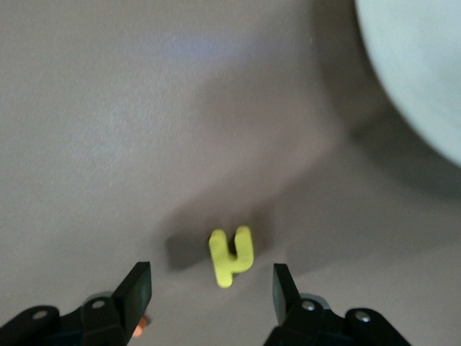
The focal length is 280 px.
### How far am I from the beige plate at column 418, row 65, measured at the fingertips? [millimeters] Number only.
149

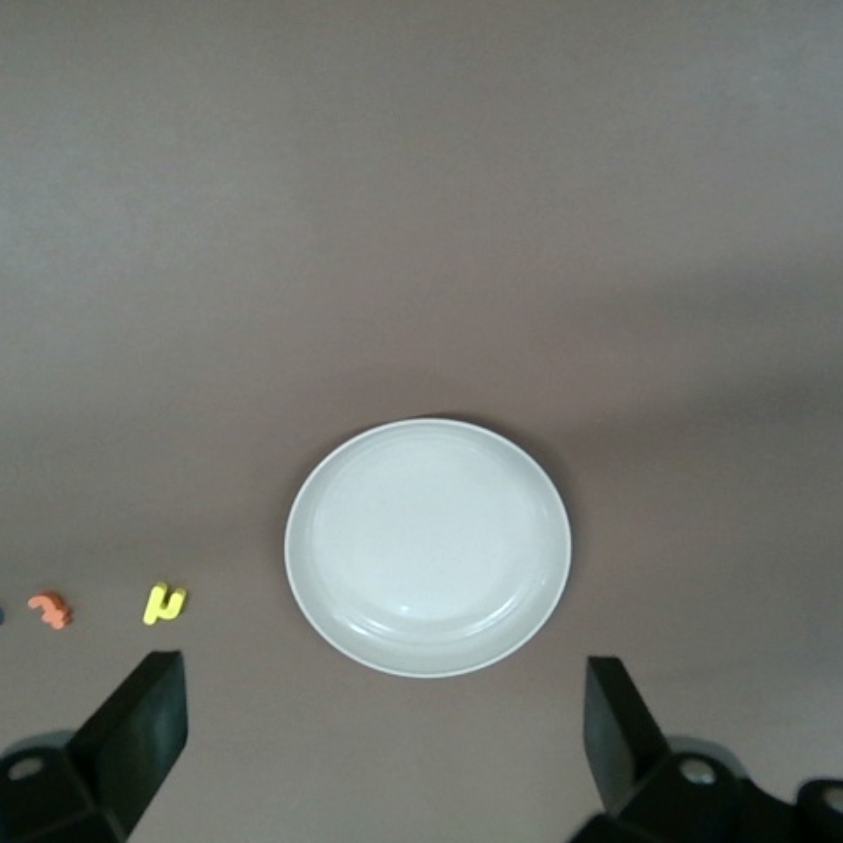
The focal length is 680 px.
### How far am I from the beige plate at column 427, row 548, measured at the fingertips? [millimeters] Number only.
331

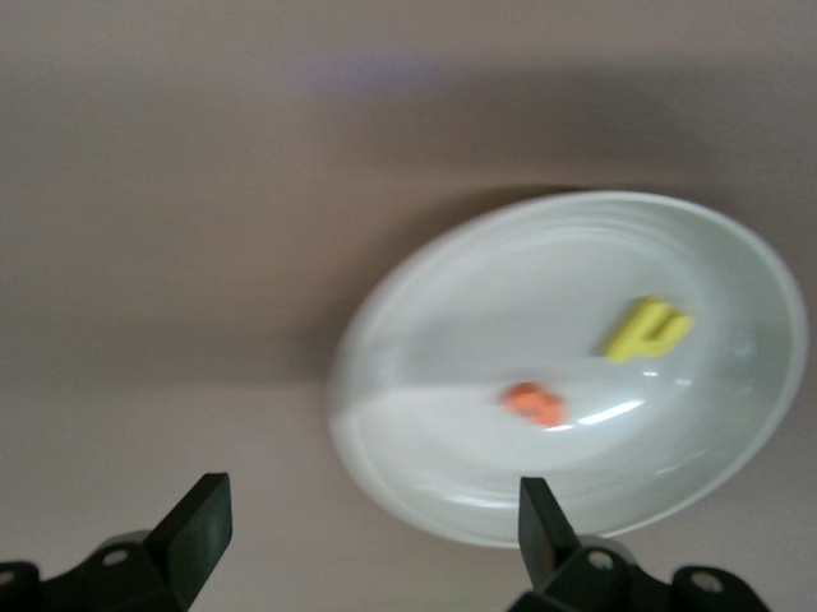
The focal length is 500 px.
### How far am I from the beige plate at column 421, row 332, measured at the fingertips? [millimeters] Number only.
75

